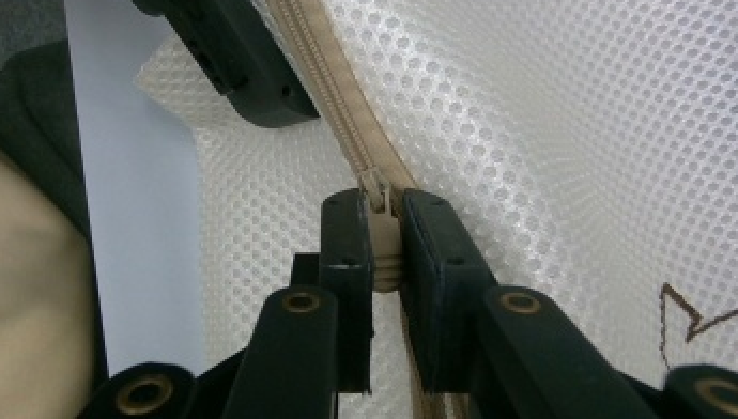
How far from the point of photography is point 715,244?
135 mm

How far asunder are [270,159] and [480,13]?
0.300 feet

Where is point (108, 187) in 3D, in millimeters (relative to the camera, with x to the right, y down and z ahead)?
(-95, -8, 164)

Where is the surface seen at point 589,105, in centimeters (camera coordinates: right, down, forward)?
(7.2, -3.4, 15.5)

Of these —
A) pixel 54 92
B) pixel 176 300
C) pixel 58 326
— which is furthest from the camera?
pixel 54 92

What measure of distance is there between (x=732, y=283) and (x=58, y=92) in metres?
0.303

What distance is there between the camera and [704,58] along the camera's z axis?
0.493 ft

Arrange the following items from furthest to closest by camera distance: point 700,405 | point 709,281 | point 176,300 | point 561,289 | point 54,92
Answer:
1. point 54,92
2. point 176,300
3. point 709,281
4. point 561,289
5. point 700,405

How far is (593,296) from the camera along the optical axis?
0.105 m

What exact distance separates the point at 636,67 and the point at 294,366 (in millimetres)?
154

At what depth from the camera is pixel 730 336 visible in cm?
12.8

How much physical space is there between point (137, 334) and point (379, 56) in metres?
0.125

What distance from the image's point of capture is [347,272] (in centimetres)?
7.4

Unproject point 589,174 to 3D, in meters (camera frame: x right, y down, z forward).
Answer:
(0.065, -0.011, 0.141)

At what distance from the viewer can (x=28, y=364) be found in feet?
0.629

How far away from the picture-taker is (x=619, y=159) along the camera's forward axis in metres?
0.149

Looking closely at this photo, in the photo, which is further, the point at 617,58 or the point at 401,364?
the point at 617,58

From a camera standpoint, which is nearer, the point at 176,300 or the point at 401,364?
the point at 401,364

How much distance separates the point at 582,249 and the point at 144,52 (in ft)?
0.539

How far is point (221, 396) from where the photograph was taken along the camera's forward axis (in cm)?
6.1

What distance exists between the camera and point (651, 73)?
15.4 cm

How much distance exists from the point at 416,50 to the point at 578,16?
0.098 m
